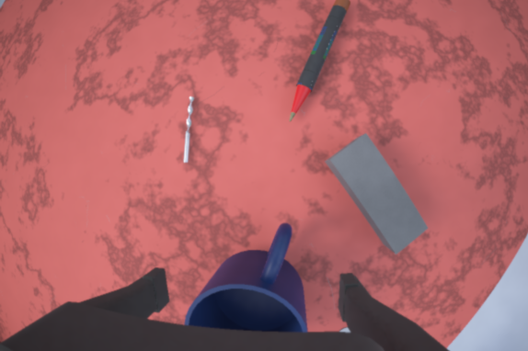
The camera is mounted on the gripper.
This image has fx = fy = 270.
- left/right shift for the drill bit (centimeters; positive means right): -6.9
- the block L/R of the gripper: right
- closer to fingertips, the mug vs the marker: mug
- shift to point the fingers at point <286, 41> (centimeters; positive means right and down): 1.6, -17.8
